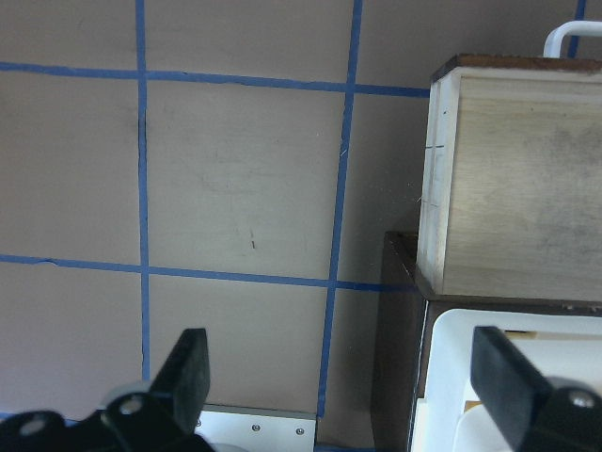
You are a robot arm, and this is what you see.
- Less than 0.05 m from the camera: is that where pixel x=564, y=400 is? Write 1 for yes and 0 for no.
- 0
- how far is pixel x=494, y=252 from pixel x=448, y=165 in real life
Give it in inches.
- I get 4.0 in.
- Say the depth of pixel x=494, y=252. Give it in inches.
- 16.0 in from the camera.
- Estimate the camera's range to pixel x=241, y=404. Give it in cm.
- 59.9 cm or so.
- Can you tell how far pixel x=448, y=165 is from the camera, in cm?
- Maybe 36.6 cm.
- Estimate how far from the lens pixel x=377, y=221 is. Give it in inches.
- It's 21.0 in away.
